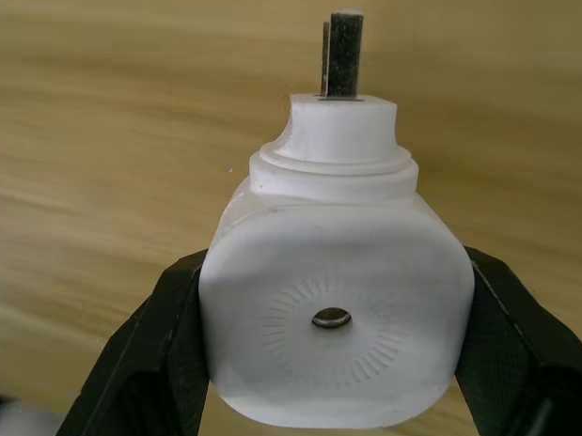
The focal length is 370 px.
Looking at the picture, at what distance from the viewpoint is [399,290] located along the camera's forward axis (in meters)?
0.072

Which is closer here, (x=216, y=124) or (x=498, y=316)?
(x=498, y=316)

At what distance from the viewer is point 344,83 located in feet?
0.251

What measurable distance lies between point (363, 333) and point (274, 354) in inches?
0.77

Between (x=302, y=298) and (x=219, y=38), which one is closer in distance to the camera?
(x=302, y=298)

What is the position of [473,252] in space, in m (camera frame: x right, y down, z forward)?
(0.042, 0.008, 0.085)

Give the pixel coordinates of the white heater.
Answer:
(335,312)

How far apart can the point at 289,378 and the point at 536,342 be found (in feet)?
0.158

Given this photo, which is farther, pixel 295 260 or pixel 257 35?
pixel 257 35

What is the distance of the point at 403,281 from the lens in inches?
2.81

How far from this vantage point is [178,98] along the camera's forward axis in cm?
13.5

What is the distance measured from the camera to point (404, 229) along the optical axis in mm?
68

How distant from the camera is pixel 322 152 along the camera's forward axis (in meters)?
0.070

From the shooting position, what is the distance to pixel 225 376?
0.079 m

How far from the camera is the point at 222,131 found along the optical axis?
0.435 feet

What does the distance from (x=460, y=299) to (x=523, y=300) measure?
0.011 metres

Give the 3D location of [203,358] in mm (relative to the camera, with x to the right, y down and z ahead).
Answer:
(-19, 31, 81)
